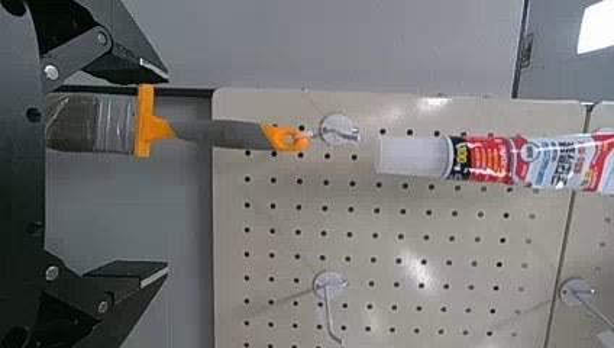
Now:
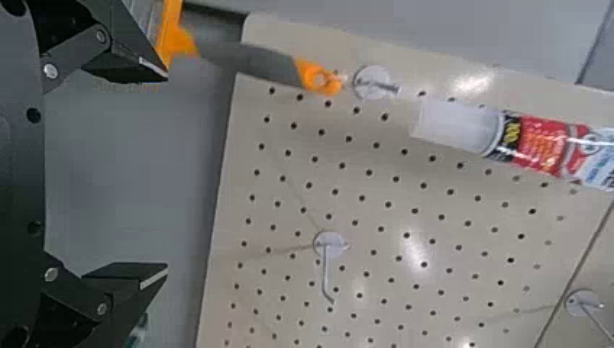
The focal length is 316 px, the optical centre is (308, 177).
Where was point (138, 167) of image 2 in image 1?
[132, 246]
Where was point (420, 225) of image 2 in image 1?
[409, 249]
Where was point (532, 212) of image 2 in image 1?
[506, 216]
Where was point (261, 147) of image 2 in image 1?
[247, 205]
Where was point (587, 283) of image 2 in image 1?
[573, 272]
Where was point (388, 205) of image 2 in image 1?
[375, 235]
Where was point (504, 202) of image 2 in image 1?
[479, 212]
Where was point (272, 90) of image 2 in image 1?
[248, 152]
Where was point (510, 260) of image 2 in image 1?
[499, 264]
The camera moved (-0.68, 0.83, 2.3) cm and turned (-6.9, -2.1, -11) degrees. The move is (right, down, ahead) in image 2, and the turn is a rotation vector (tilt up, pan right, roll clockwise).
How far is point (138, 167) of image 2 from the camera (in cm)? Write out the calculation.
In image 1: (132, 246)
Lens distortion: small
With the camera's turn undone = (132, 246) rotated by (6.9, 2.1, 11) degrees = (143, 174)
Parallax in y = 174 − 167 = 7 px, too small to triangulate
Depth ≈ 38.5 cm
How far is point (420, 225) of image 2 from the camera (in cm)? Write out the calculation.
In image 1: (409, 249)
Lens distortion: small
With the camera's turn undone = (409, 249) rotated by (6.9, 2.1, 11) degrees = (407, 229)
Parallax in x = 407 − 420 = -13 px
Pixels from centre = 407 − 308 = 99 px
Depth = (focal length × move right − pixels from centre × move ahead) ÷ parallax = (316 × (-0.68) − 99 × 2.3) ÷ (-13) = (-214.88 − 227.7) ÷ (-13) = -442.58 ÷ (-13) = 34.0 cm
